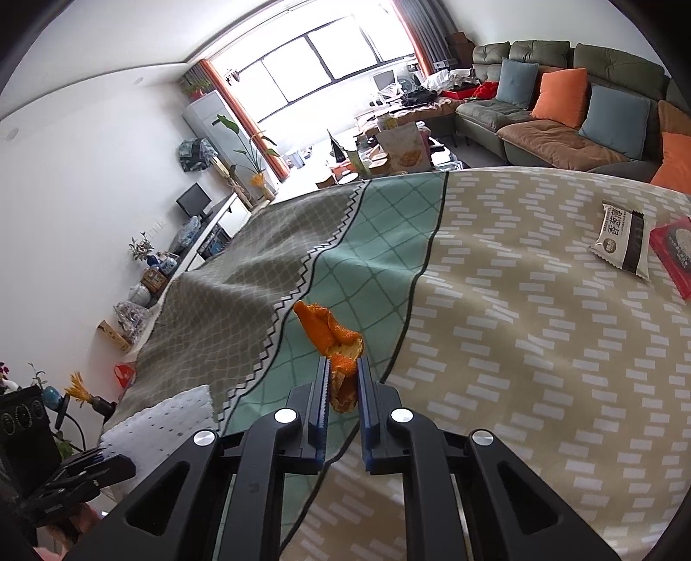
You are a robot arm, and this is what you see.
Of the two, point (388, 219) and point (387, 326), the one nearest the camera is point (387, 326).
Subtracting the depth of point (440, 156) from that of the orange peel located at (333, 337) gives -0.860 m.
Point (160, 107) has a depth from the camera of 1.961 m.
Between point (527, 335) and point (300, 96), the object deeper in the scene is point (300, 96).
